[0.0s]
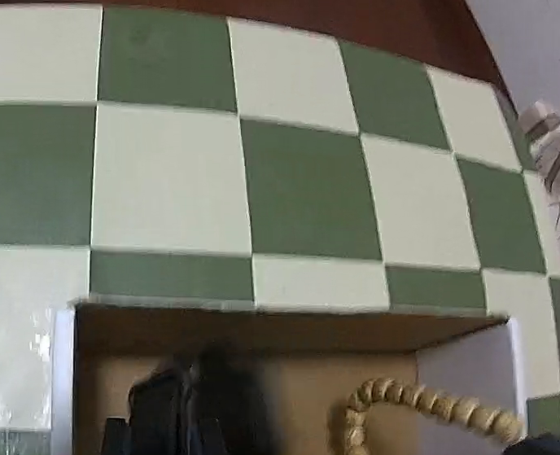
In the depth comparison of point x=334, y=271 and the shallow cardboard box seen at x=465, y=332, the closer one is the shallow cardboard box seen at x=465, y=332.
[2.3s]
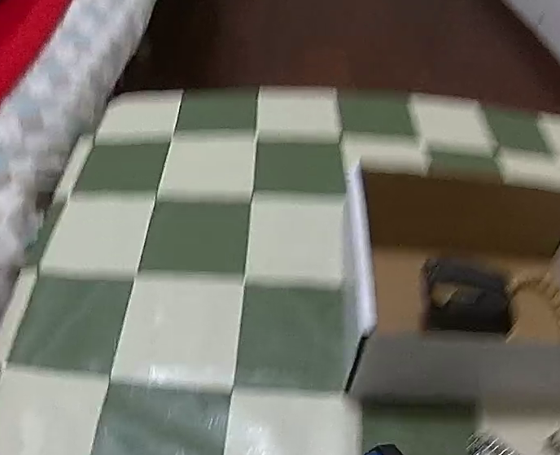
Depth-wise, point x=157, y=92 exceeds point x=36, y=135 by 87 centimetres.
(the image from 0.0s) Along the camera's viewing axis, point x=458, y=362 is 22 centimetres out.
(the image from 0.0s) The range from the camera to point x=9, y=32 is 24 centimetres.
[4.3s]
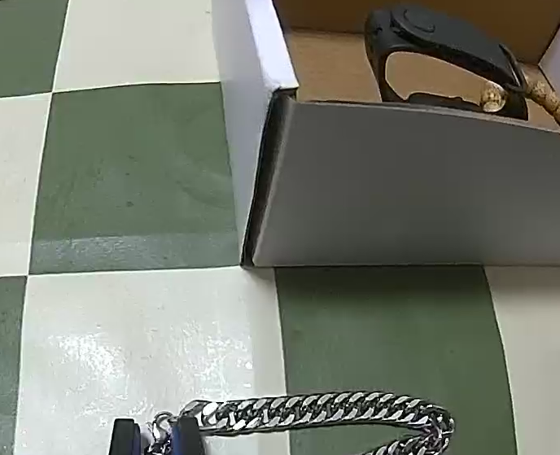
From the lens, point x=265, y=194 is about 12 centimetres away.
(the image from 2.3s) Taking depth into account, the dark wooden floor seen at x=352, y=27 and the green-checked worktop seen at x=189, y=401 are 160 centimetres apart.
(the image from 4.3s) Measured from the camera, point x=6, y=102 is 17 centimetres away.
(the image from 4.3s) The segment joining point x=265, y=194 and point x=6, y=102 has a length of 12 centimetres.
